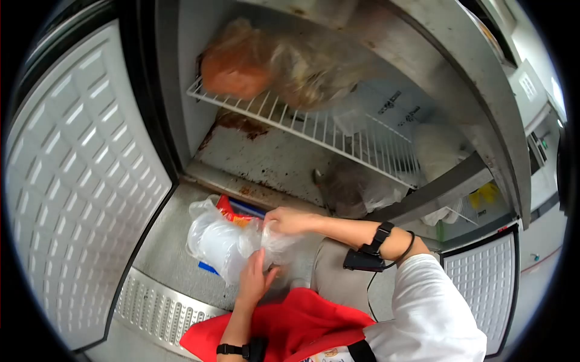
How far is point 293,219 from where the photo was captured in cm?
36.7

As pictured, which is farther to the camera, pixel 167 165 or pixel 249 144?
pixel 249 144

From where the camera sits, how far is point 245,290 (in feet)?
1.23

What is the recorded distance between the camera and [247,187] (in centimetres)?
57.5

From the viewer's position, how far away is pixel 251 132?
688mm

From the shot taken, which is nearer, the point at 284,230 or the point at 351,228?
the point at 351,228

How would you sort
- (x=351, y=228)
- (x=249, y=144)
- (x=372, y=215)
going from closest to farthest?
(x=351, y=228) < (x=372, y=215) < (x=249, y=144)

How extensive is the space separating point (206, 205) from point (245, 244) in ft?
0.64

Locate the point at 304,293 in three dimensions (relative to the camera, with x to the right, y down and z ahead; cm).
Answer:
(4.2, 33.3, 42.3)

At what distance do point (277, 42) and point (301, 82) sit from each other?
9.8 cm

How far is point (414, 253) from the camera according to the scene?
23.7 centimetres

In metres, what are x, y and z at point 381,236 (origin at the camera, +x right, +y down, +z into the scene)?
(0.164, 0.118, 0.288)

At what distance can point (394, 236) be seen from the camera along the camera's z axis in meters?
0.28

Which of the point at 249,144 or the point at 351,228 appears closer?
the point at 351,228

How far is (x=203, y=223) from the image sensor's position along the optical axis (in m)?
0.48

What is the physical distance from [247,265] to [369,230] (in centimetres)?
28.4

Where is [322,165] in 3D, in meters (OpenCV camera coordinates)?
(0.133, -0.020, 0.727)

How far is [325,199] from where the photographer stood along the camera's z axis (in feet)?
2.13

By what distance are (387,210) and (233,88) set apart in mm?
555

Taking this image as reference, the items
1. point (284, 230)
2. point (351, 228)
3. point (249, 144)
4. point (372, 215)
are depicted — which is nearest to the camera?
point (351, 228)

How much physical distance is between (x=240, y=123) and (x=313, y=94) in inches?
15.40

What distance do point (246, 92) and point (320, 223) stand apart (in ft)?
0.98

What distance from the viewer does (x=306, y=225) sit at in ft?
1.18
